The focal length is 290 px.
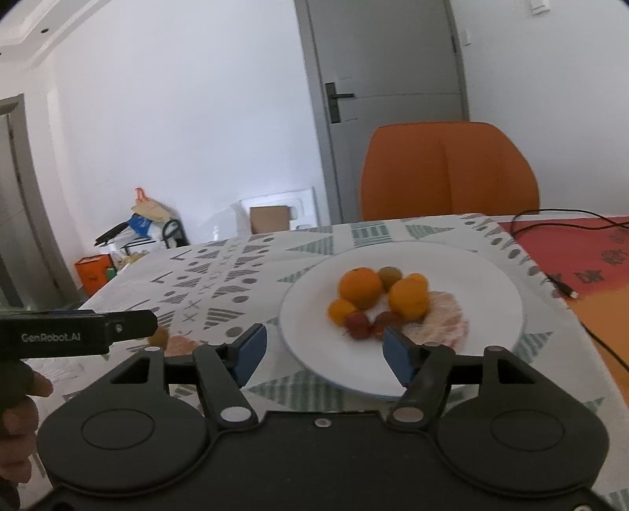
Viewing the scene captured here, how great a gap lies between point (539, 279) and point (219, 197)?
69.77 inches

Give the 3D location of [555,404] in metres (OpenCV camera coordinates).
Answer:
(0.056, 0.035, 0.047)

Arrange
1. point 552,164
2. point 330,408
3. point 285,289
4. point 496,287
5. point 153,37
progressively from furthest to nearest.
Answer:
point 153,37 → point 552,164 → point 285,289 → point 496,287 → point 330,408

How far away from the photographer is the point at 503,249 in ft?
1.04

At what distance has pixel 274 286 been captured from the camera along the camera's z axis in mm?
346

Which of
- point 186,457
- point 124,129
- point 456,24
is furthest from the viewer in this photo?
point 124,129

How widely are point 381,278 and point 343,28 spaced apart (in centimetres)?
158.4

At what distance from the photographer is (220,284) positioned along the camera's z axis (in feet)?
1.20

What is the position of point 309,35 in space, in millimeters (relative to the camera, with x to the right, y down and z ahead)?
(-73, -1225, 1252)

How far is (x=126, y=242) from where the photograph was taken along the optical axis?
1.72 metres

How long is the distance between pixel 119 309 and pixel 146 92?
1803 mm

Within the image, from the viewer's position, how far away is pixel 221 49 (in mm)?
1313

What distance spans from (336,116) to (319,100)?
0.13 m

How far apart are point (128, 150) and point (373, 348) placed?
2.13 m

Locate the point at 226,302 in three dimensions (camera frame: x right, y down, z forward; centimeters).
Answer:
(-11.0, 4.8, 31.9)

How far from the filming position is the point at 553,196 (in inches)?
31.46

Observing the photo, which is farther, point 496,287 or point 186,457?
point 496,287

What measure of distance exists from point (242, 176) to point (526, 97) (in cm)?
154.1

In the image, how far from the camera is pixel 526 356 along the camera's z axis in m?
0.19

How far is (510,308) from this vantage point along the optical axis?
0.20 meters

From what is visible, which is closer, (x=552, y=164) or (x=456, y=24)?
(x=552, y=164)

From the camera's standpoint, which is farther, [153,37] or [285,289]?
[153,37]

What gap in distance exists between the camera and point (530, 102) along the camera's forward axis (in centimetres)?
78.5
